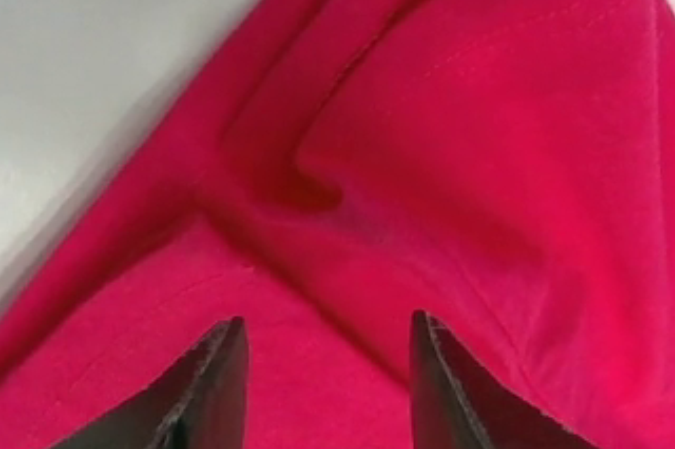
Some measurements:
| the red cloth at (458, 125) left-right relation to gripper | right |
| camera-to-red cloth distance | 18 cm |
